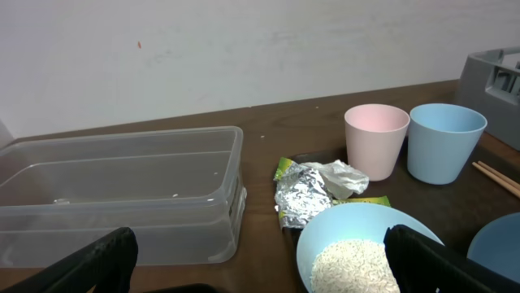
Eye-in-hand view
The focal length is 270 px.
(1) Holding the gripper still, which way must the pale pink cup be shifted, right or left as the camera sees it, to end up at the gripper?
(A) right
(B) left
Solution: B
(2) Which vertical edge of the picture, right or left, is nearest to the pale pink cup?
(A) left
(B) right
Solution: B
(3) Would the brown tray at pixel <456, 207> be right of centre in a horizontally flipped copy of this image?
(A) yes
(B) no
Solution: B
